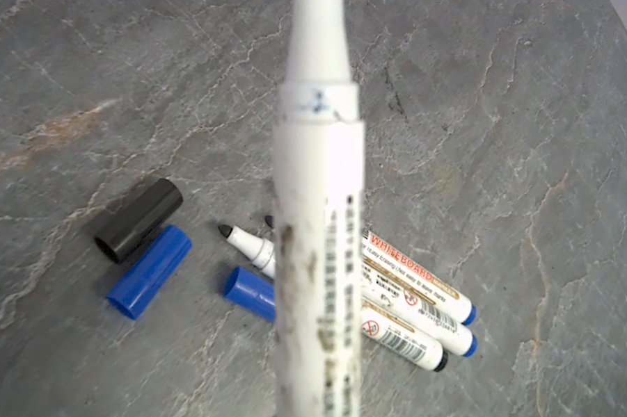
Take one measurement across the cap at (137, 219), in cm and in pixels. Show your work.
Real size ≈ 3.5 cm
Endpoints: (103, 252), (174, 185)
Apparent size = √((174 − 103)² + (252 − 185)²) = 98 px
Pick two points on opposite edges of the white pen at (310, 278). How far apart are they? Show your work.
Real size ≈ 1.2 cm
Endpoints: (276, 278), (361, 278)
Apparent size = 361 − 276 = 85 px
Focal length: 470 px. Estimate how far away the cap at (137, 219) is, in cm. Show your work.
Depth = focal length × real size / apparent size = 470 × 3.5 / 98 = 16.8 cm
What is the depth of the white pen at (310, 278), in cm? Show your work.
Depth = focal length × real size / apparent size = 470 × 1.2 / 85 = 6.6 cm
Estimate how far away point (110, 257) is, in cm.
17.7
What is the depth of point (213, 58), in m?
0.227
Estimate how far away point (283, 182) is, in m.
0.063
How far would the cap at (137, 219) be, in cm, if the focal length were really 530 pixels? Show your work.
Depth = focal length × real size / apparent size = 530 × 3.5 / 98 = 18.9 cm
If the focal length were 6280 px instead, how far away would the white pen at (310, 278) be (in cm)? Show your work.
Depth = focal length × real size / apparent size = 6280 × 1.2 / 85 = 88.7 cm
